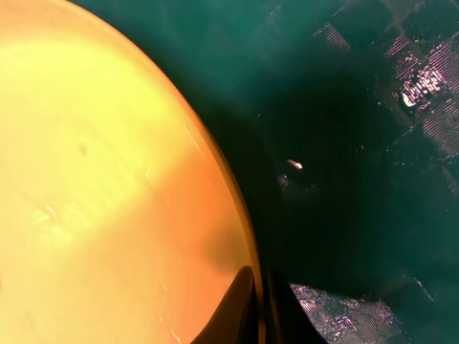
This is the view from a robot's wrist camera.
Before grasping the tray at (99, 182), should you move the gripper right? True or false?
False
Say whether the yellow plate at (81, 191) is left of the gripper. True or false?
True
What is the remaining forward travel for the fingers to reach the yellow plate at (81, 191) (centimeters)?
About 3.0 centimeters
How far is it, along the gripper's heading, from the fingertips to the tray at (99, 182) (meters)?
About 0.029 meters
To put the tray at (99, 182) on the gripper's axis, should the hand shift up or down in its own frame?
Up
